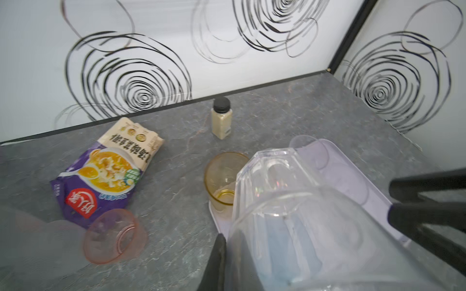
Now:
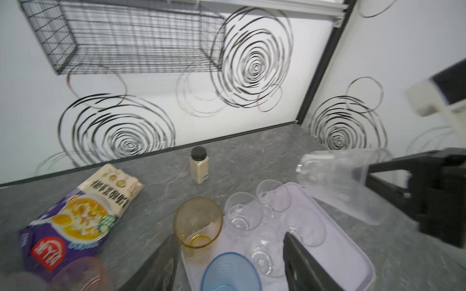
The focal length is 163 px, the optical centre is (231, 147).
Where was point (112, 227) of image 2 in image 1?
[138, 180]
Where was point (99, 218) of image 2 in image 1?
[124, 171]
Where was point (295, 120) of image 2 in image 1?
[327, 68]
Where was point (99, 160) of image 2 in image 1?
[114, 114]
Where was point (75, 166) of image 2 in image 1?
[92, 119]
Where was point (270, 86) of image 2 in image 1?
[304, 21]
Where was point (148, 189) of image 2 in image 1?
[168, 144]
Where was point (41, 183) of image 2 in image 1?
[61, 136]
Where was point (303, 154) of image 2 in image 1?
[336, 108]
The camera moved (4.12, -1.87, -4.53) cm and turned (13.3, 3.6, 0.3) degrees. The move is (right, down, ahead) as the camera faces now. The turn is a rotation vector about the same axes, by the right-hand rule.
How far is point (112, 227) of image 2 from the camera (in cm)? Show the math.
Match in image 1: (138, 180)
Lens distortion: small, but non-square pixels can throw off triangulation
Depth ≈ 37.7 cm
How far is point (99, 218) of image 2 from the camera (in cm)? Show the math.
Match in image 1: (124, 171)
Lens distortion: small, but non-square pixels can throw off triangulation
Depth ≈ 38.2 cm
